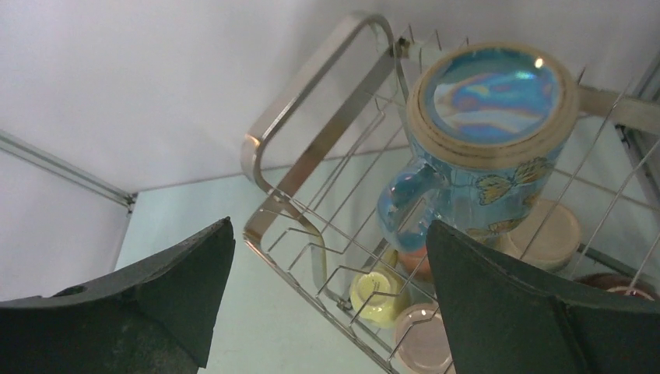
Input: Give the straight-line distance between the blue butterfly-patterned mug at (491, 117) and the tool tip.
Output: 10.0 centimeters
